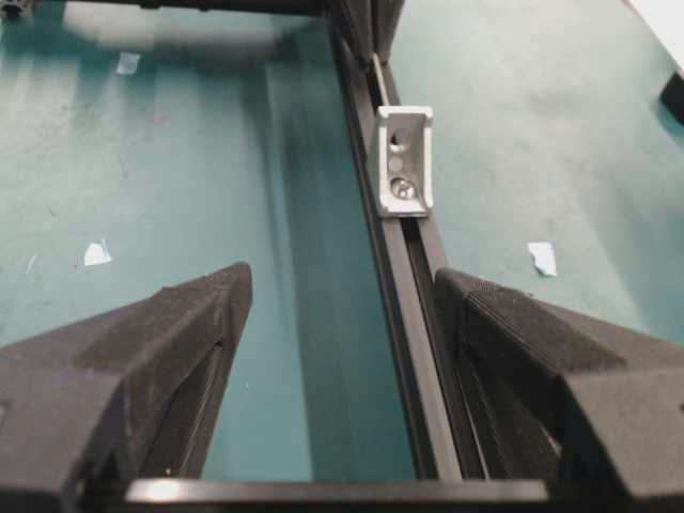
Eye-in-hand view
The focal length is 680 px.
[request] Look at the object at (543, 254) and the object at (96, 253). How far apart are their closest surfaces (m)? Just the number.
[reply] 0.171
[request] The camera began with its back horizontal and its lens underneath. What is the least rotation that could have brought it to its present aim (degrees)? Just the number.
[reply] 42
